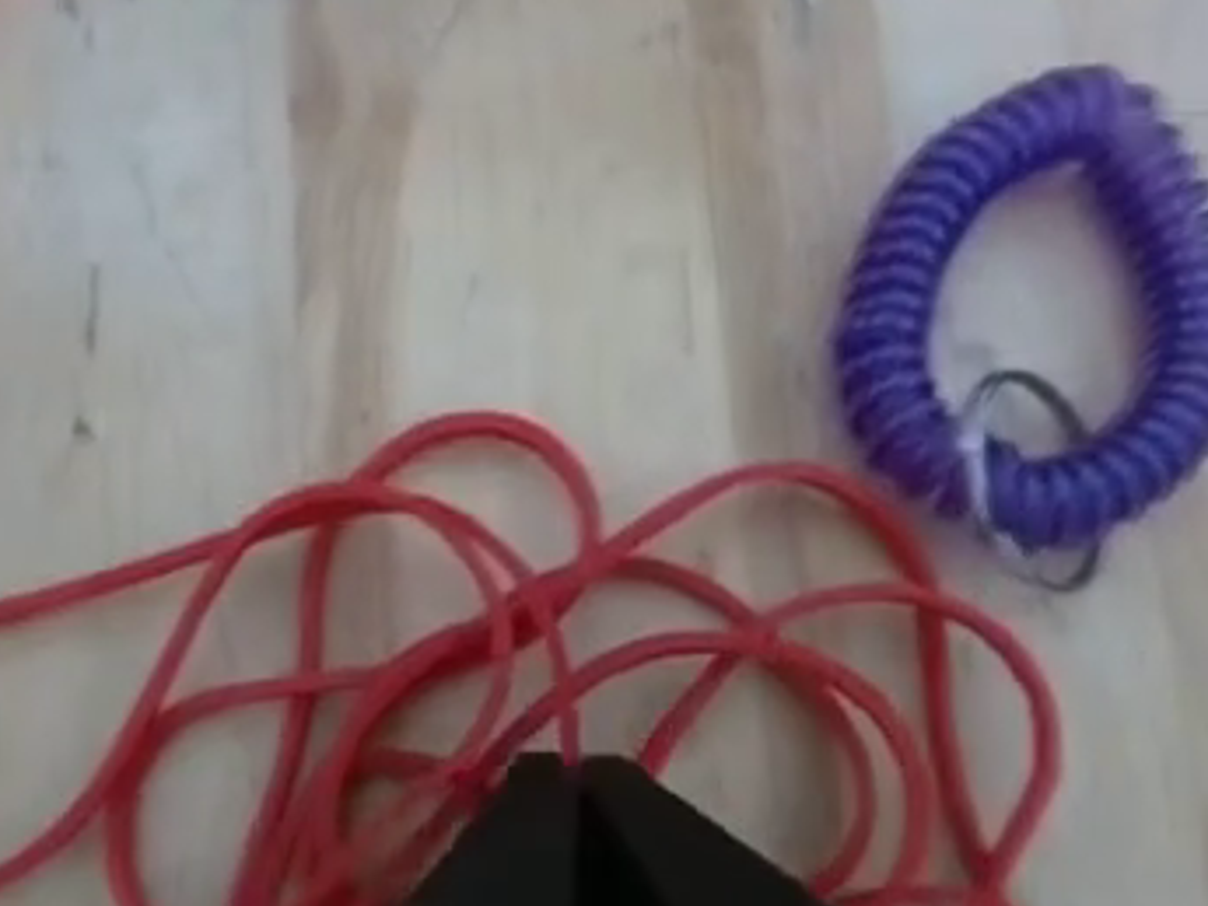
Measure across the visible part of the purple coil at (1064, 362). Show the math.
Real size ≈ 4.8 cm
Opposite edges: (931, 141), (1149, 504)
Size in the image = √((1149 - 931)² + (504 - 141)²) = 423 px
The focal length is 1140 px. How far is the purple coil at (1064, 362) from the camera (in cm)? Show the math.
Depth = focal length · real size / size in the image = 1140 · 4.8 / 423 = 12.9 cm
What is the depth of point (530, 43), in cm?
14.1
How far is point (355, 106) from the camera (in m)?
0.14
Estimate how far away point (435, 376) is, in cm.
13.1
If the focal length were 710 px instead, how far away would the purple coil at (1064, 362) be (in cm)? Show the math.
Depth = focal length · real size / size in the image = 710 · 4.8 / 423 = 8.1 cm
